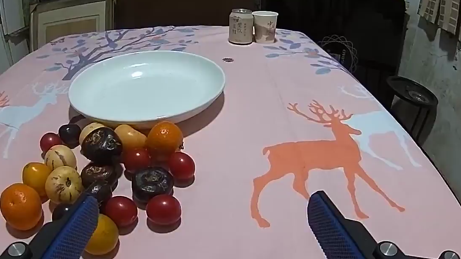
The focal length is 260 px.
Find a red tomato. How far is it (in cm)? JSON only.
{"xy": [163, 210], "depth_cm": 21.9}
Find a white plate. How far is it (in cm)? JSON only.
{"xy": [142, 89], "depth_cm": 44.4}
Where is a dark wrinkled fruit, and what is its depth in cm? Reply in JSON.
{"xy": [149, 183], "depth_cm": 24.8}
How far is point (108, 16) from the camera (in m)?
1.417
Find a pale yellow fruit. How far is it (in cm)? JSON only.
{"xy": [64, 183], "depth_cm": 22.6}
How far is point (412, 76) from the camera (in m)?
1.325
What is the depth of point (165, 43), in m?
0.680
